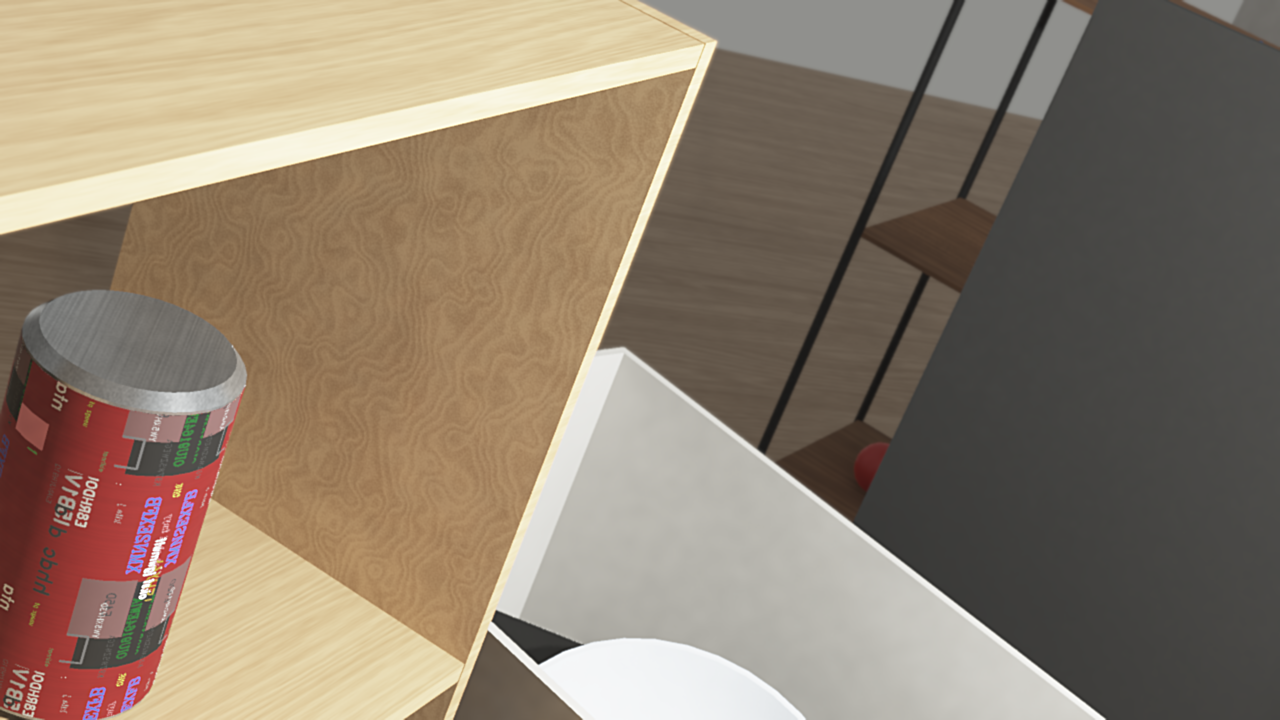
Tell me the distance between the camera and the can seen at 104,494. 566 millimetres.
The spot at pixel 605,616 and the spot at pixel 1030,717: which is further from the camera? The spot at pixel 605,616.
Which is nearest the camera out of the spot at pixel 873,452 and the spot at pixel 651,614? The spot at pixel 651,614.
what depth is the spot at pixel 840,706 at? 1001 millimetres.
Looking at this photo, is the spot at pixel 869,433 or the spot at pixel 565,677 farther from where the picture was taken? The spot at pixel 869,433.
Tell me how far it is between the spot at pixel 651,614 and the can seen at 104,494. 548 millimetres.
